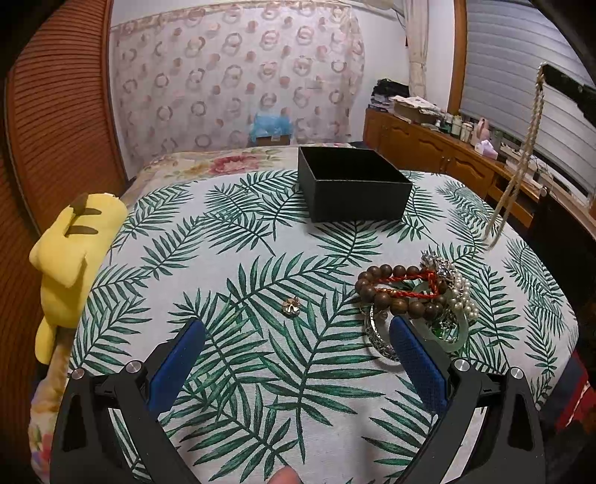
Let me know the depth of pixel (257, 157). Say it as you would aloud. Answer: One thousand one hundred ninety-nine millimetres.
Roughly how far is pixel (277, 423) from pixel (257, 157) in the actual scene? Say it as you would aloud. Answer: One thousand two hundred eighty millimetres.
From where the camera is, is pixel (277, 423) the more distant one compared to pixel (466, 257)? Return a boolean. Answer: False
